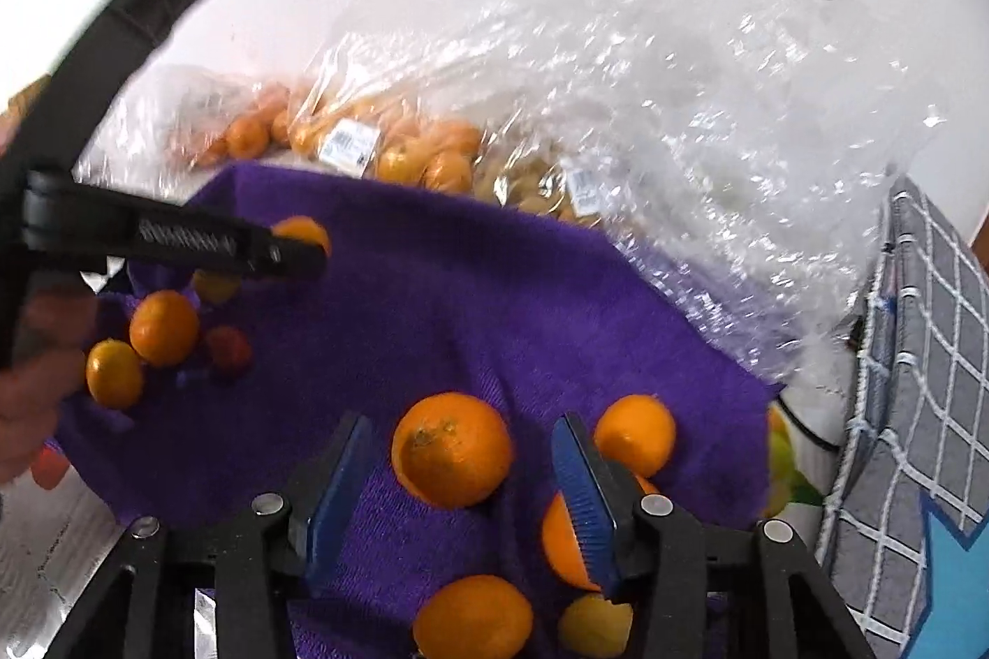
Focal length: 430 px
If a strip of tape covers one side edge of the picture far enough to hide the large orange seen at (451,446) but not the round orange seen at (164,326), which edge is it on: left or right?
Right.
Of the round orange seen at (164,326) and the large orange seen at (451,446), how many sit further right in the photo than the large orange seen at (451,446): none or one?
None.
